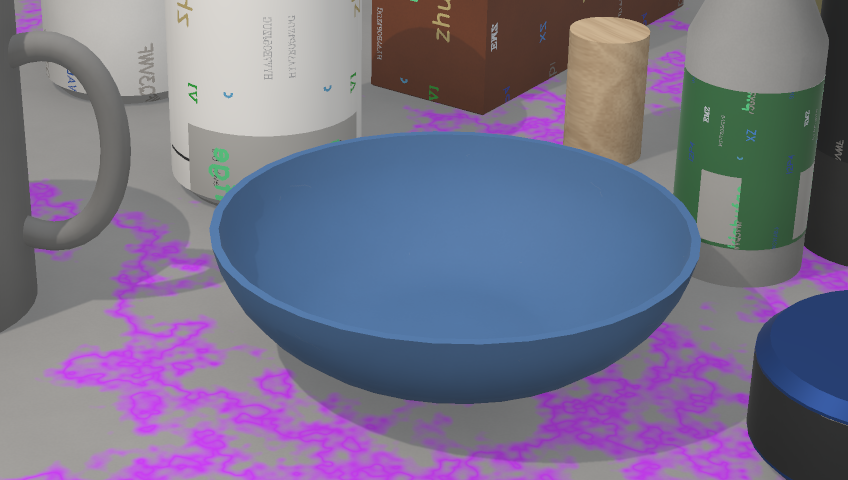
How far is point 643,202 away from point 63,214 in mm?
224

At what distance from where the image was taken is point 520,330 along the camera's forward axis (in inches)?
24.02

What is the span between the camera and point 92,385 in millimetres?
580

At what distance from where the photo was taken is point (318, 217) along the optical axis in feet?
2.102

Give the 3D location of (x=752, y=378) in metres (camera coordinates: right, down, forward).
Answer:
(0.099, 0.042, 0.550)

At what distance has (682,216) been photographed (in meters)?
0.599

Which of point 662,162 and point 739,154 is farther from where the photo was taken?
point 662,162

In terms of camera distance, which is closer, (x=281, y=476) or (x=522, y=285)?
(x=281, y=476)

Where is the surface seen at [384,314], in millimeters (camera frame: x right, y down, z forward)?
(-13, 25, 618)

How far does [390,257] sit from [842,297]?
0.534 ft

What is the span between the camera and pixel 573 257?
63.7cm

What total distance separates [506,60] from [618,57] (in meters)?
0.084

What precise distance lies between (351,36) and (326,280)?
0.351ft

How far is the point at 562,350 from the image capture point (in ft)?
1.732

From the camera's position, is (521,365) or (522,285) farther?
(522,285)

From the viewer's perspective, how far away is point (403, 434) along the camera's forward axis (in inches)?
21.94

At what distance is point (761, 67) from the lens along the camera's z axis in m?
0.614
